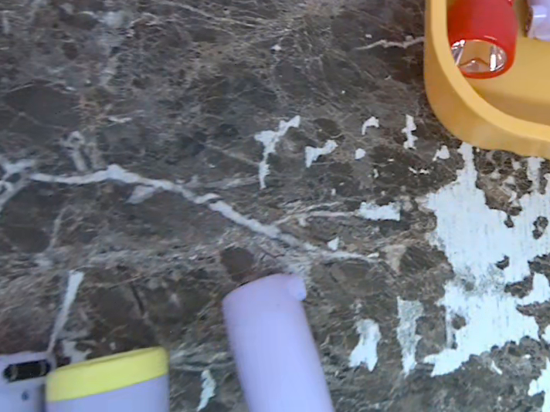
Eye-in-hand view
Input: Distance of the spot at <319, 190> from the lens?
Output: Depth: 11.7 inches.
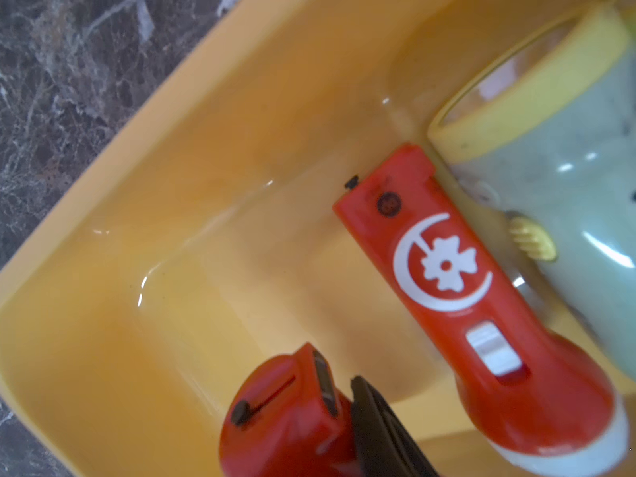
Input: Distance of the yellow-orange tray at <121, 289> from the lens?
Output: Depth: 6.0 inches.
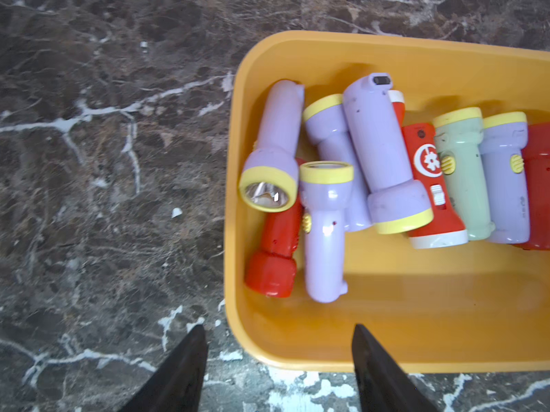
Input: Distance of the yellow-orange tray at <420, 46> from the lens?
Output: Depth: 7.4 inches.
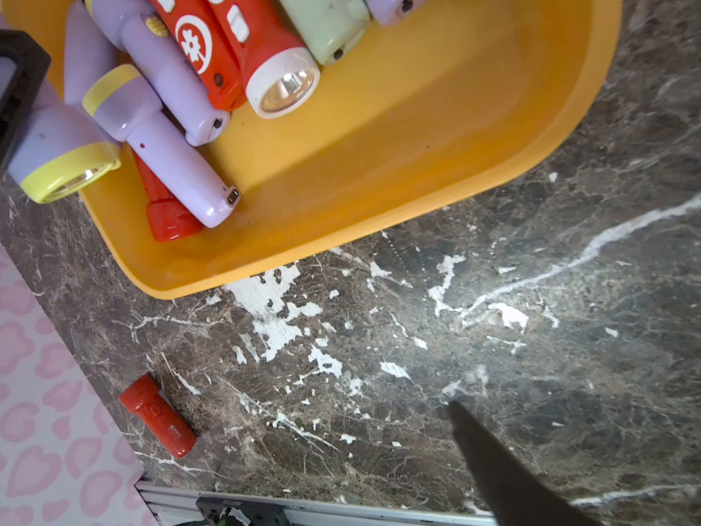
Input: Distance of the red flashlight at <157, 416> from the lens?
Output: Depth: 17.2 inches.
